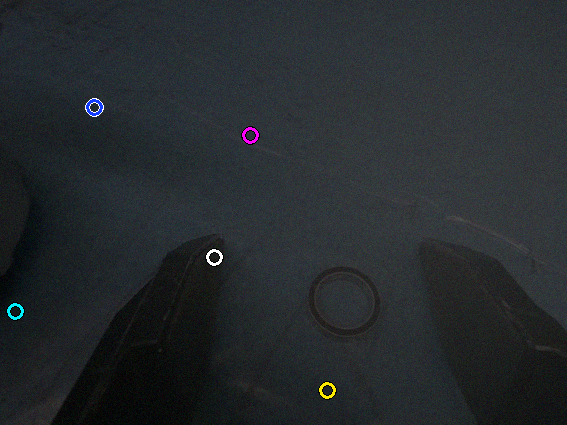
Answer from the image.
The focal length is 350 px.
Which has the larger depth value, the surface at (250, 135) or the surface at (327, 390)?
the surface at (250, 135)
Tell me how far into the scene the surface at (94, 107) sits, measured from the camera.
5.8in
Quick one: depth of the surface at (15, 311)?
3.8in
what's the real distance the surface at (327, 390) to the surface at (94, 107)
5.6in
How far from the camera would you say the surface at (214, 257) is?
3.8in
